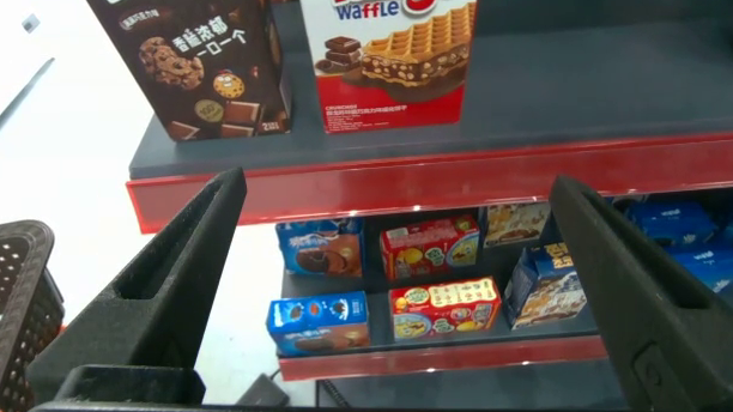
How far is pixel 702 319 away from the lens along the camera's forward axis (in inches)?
2.97

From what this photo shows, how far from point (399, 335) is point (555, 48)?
40.7 centimetres

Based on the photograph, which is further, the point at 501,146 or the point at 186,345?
the point at 501,146

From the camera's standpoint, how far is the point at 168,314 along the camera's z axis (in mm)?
81

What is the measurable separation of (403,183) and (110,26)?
19.2cm

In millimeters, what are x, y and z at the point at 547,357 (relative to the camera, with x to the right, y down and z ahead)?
(264, 220, 563)

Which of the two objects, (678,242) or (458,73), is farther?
(678,242)

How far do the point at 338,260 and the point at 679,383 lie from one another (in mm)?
557

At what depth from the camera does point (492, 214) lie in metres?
0.60

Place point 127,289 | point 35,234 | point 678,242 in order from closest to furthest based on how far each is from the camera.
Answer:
1. point 127,289
2. point 35,234
3. point 678,242

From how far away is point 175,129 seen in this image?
0.27 m

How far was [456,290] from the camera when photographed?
0.54m

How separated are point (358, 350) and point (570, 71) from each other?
0.43 m

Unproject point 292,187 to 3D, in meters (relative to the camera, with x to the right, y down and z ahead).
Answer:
(-0.050, -0.013, 0.265)

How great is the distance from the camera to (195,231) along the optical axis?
3.84 inches

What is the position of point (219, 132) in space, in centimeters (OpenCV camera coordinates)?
(-10.2, -5.2, 27.3)

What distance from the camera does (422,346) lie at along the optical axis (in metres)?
0.56

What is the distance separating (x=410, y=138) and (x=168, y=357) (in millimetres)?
214

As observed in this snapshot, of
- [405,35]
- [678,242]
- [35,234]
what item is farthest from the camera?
[678,242]

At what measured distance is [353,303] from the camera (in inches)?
20.61

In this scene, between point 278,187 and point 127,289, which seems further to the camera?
point 278,187

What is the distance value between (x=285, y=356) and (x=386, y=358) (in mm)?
144

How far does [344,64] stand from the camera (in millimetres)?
239
